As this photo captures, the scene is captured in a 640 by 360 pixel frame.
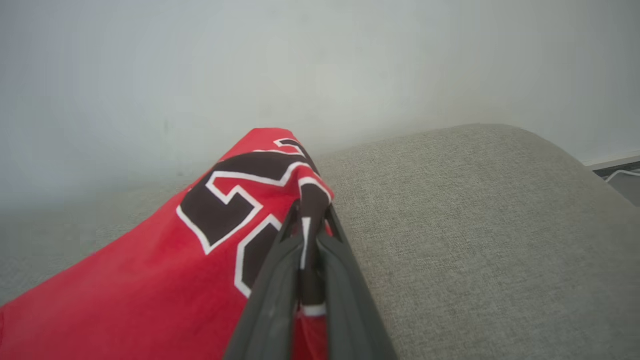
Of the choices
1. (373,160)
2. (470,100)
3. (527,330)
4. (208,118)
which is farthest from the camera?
(470,100)

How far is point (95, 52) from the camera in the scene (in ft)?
0.875

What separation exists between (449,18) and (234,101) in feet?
0.987

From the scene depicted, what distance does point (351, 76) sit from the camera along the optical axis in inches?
13.39

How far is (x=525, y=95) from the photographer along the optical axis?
40.5 centimetres

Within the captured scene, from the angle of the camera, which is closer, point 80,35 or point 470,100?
point 80,35

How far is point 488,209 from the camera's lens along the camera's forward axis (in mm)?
194

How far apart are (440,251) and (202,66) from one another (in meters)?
0.323

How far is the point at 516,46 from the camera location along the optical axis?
1.122 ft

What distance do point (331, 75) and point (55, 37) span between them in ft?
1.038

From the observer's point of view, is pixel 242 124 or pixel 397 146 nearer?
pixel 397 146

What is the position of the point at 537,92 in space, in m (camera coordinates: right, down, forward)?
(0.377, -0.147, 0.408)

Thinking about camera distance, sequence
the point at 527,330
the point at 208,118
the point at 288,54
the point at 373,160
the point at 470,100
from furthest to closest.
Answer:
the point at 470,100, the point at 208,118, the point at 288,54, the point at 373,160, the point at 527,330

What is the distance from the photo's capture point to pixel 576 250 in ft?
0.536

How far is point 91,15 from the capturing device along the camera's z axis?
0.242 meters

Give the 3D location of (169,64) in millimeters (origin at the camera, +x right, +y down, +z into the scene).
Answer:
(-180, -137, 291)

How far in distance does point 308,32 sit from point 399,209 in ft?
0.773

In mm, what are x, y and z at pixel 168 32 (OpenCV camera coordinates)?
(-168, -163, 267)

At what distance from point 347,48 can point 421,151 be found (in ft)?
0.543

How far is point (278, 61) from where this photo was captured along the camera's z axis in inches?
12.22

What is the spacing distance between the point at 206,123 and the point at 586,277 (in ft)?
1.376

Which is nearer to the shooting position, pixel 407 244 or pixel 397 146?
pixel 407 244

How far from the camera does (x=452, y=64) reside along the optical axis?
0.349 meters
